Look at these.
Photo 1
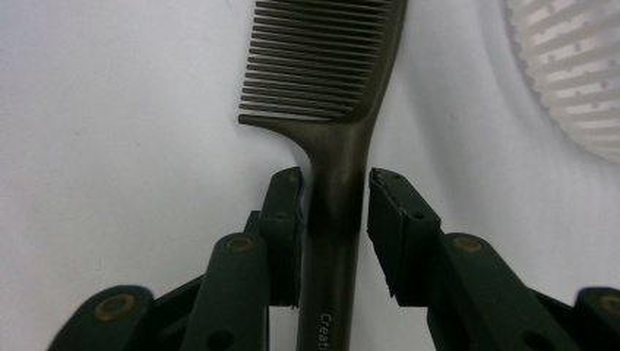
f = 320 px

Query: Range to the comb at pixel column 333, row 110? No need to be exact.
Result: 9 centimeters
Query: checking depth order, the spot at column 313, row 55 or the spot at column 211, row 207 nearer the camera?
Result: The spot at column 313, row 55
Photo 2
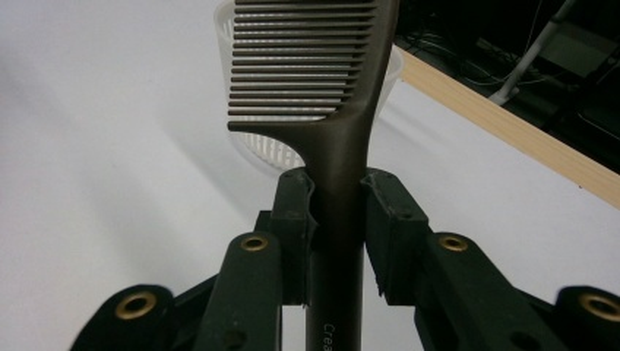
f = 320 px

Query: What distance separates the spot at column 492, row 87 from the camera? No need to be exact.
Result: 156 centimeters
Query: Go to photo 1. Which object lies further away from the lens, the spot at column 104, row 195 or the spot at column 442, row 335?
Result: The spot at column 104, row 195
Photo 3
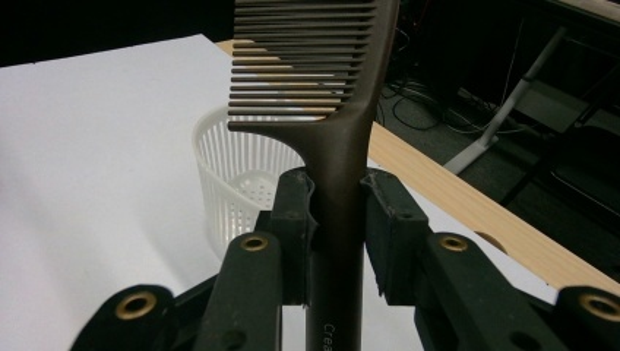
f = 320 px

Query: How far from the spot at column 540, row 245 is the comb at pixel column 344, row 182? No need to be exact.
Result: 39 centimeters
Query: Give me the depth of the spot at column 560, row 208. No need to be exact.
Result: 135 centimeters
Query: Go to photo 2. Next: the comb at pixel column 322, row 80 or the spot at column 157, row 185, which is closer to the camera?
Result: The comb at pixel column 322, row 80
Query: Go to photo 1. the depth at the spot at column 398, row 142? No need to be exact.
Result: 12 centimeters
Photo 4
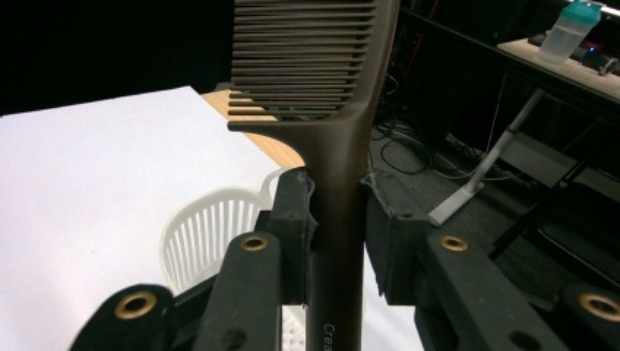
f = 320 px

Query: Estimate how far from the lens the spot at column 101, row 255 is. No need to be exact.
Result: 28 centimeters
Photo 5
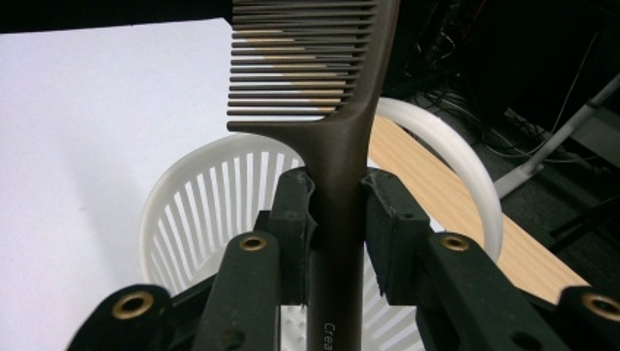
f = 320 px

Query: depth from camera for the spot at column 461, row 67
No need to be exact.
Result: 169 centimeters
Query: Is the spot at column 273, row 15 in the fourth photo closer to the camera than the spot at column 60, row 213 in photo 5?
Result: Yes
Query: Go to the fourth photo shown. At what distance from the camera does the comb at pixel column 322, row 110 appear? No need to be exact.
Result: 8 centimeters
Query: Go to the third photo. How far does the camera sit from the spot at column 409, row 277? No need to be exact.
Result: 7 centimeters
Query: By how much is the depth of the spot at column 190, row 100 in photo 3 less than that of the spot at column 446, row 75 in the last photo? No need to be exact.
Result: 136 centimeters
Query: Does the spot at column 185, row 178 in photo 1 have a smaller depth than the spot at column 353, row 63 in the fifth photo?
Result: No
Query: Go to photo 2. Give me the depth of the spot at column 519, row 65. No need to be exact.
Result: 137 centimeters
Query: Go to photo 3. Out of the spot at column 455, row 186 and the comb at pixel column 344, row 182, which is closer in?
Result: The comb at pixel column 344, row 182
